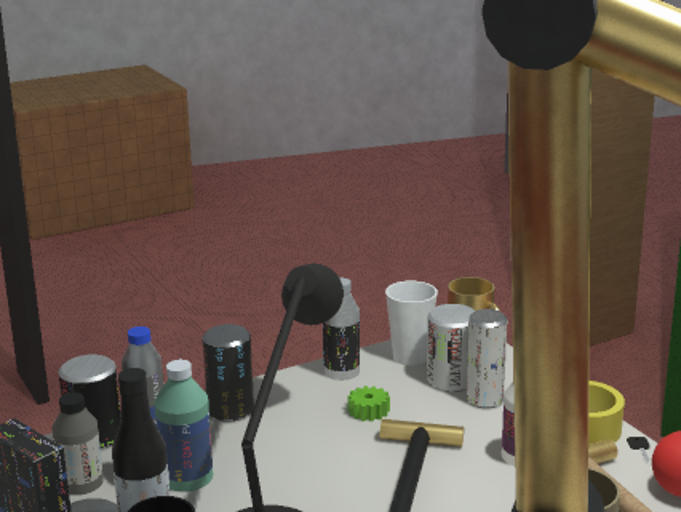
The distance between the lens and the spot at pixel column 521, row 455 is 1.12 metres.
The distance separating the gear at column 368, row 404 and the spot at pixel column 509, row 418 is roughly 0.22 metres.
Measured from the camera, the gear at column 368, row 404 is 1.60 metres away.
